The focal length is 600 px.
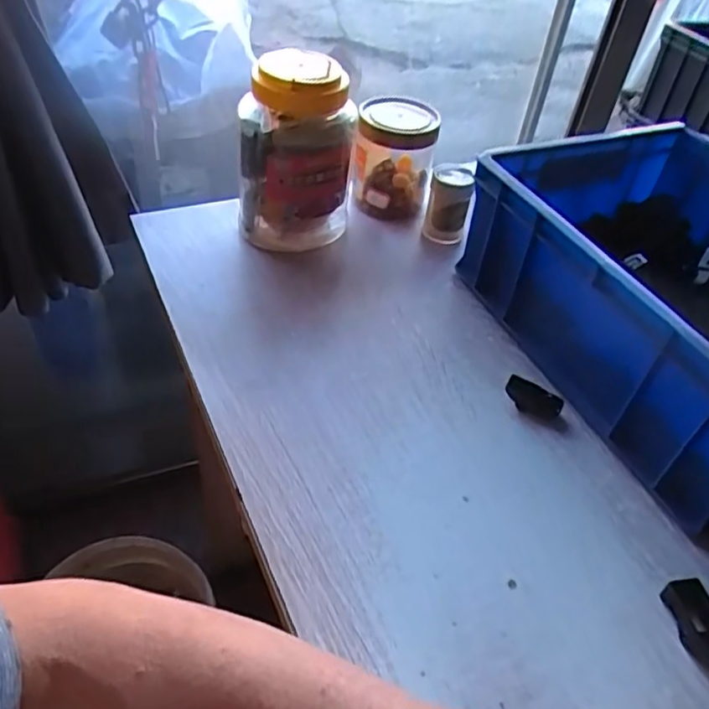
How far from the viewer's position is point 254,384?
19.60 inches

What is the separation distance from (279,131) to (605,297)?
0.315m

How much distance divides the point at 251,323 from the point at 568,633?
36.3cm

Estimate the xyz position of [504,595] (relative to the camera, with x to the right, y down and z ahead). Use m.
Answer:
(0.095, 0.154, 0.383)

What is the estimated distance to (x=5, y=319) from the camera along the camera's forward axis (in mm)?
1231

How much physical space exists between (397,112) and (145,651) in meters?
0.572

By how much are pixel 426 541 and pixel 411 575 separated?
1.00 inches

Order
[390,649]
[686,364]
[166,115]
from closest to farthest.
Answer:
[390,649], [686,364], [166,115]

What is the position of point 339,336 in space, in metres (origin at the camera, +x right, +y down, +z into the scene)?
(-0.013, -0.016, 0.548)

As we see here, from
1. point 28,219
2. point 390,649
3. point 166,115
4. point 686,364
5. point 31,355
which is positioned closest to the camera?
point 390,649

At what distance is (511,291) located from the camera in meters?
0.549

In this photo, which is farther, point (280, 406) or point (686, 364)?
point (280, 406)

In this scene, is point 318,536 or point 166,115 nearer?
point 318,536

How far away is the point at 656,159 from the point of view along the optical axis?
629 millimetres

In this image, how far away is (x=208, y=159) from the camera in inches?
43.66

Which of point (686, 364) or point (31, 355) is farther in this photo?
point (31, 355)

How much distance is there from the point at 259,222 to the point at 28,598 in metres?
0.419

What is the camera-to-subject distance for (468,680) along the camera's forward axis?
0.347 meters

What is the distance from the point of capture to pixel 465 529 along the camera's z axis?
1.356 feet

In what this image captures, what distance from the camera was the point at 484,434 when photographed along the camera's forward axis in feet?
1.557

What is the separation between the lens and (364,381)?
0.502 metres

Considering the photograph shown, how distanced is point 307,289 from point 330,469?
217 millimetres

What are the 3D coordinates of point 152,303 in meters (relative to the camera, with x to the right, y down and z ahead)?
(-0.371, -0.093, 1.103)
